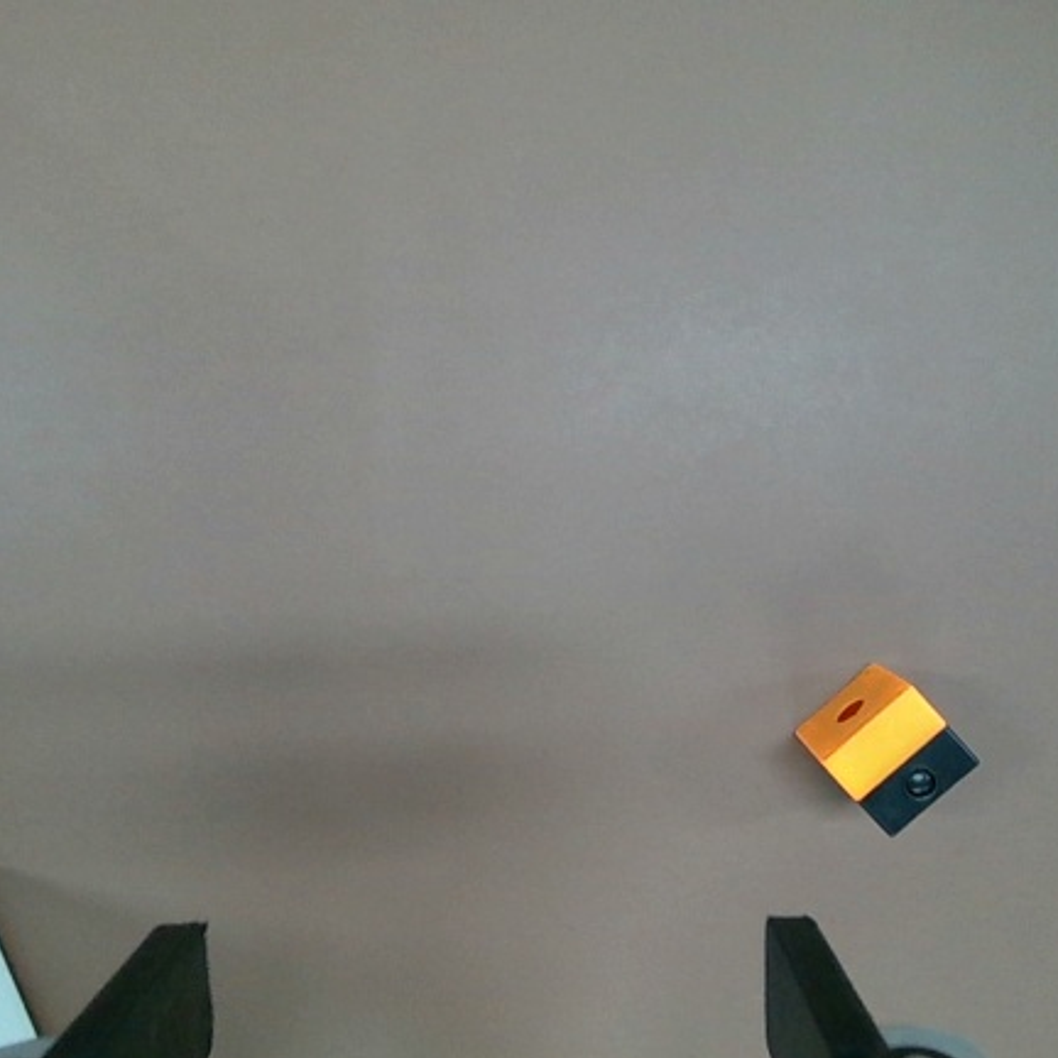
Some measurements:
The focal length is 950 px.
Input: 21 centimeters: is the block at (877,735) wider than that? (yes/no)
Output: no
